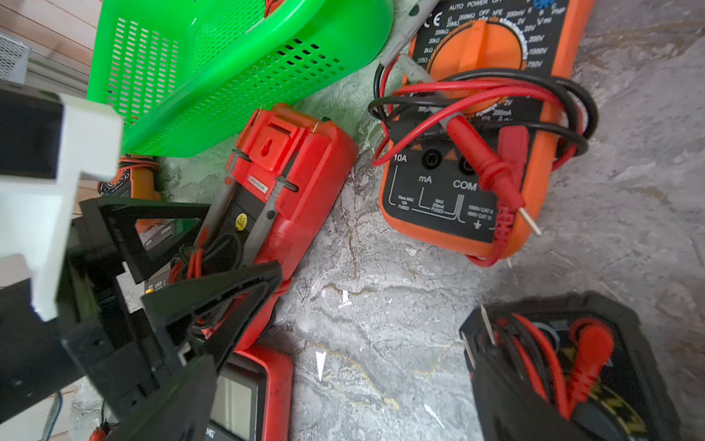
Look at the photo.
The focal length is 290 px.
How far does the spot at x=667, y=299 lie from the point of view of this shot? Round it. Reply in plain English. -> Approximately 13 centimeters.
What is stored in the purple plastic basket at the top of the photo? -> The plastic basket at the top is green, not purple.
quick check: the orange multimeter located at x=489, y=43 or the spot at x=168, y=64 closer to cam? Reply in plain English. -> The orange multimeter located at x=489, y=43 is closer.
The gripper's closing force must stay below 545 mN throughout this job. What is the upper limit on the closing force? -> 545 mN
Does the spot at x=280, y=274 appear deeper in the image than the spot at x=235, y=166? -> no
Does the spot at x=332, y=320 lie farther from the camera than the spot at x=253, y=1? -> no
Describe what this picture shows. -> A black gripper reaches in over a grey marbled surface with several multimeters, their red and black test leads, and a green plastic basket.
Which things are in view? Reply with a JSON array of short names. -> ["multimeters", "test leads", "basket", "marbled surface", "gripper"]
